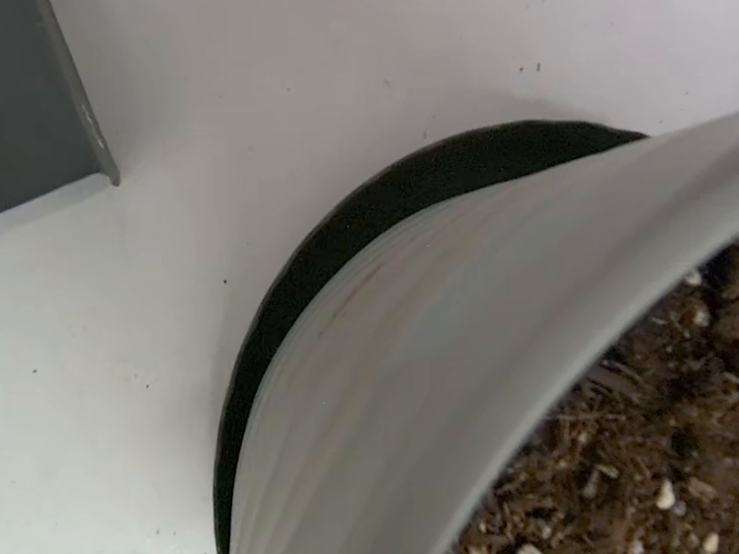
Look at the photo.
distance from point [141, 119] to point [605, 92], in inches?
6.6 inches
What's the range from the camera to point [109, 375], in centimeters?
21.8 centimeters
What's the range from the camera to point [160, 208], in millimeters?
220 millimeters
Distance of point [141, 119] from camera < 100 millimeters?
no
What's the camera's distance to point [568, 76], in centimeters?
25.3 centimeters
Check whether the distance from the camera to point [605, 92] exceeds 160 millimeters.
yes
